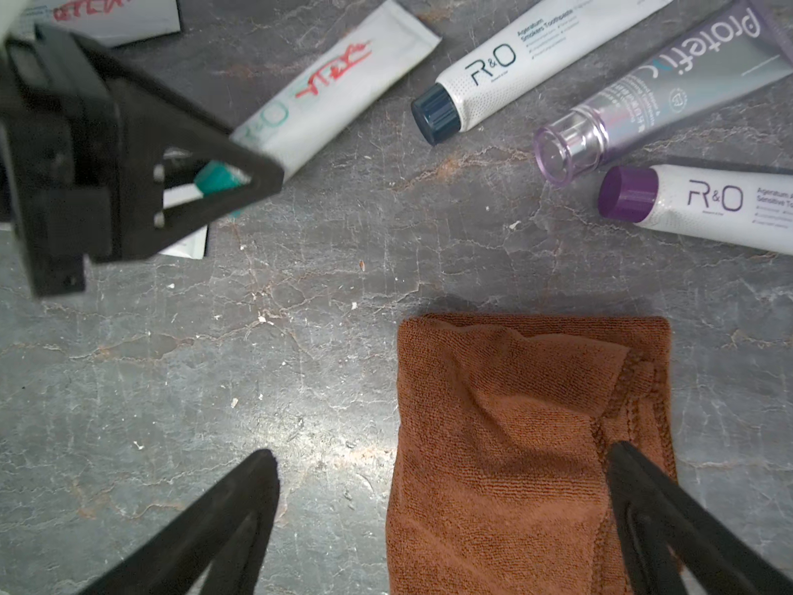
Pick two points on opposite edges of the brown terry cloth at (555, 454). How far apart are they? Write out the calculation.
Actual size: about 14.3 cm
Edges: (397, 454), (673, 454)
Apparent size = 673 - 397 = 276 px
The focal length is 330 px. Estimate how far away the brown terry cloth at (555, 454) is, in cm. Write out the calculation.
Distance = focal length * actual size / apparent size = 330 * 14.3 / 276 = 17.1 cm
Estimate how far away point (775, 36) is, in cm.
20.3
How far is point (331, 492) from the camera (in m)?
0.21
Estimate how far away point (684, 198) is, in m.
0.17
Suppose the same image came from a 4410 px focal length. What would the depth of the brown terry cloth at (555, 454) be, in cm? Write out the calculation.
Distance = focal length * actual size / apparent size = 4410 * 14.3 / 276 = 228.5 cm
